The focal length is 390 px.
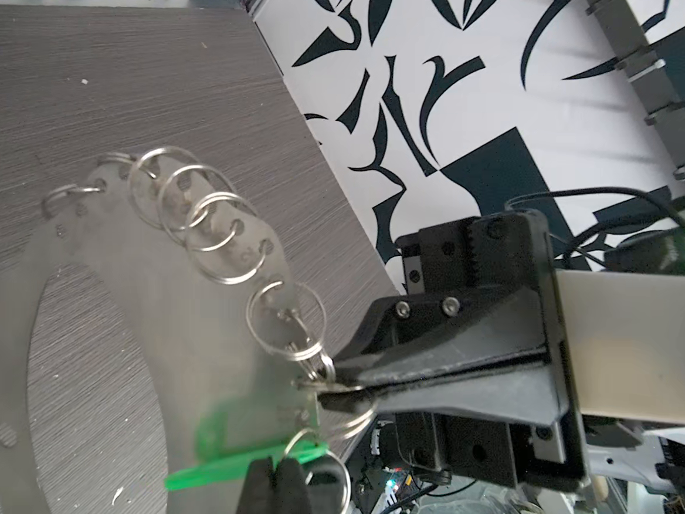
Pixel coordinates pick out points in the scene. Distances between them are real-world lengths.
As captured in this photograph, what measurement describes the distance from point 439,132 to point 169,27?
490 mm

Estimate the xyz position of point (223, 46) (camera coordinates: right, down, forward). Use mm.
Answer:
(-217, -354, 683)

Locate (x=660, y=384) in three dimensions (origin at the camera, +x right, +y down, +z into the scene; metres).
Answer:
(0.098, 0.038, 0.145)

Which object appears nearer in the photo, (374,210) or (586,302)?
(586,302)

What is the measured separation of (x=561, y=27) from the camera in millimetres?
618

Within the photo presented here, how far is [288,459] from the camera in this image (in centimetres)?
9.1

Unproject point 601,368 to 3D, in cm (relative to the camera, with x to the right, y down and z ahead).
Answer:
(8.9, 3.7, 15.9)

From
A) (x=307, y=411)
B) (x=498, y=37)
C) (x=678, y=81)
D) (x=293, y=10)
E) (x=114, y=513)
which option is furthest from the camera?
(x=293, y=10)

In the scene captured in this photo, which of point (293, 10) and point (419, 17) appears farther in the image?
point (293, 10)

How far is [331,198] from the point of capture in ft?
2.525

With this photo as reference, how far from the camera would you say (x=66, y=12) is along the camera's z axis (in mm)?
475

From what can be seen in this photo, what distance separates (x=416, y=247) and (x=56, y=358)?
14.58 inches

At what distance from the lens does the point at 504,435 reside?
16.8cm

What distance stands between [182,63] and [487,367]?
644mm

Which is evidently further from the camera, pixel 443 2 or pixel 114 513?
pixel 443 2

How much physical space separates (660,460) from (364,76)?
657 millimetres

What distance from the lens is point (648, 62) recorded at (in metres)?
0.568

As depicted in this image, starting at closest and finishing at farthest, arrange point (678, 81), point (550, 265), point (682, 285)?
point (682, 285) < point (550, 265) < point (678, 81)

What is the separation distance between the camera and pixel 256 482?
8.3cm

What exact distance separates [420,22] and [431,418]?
67.7 cm

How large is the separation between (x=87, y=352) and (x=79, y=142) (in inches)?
9.47

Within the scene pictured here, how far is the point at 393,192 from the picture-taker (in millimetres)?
824

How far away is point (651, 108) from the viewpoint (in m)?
0.586
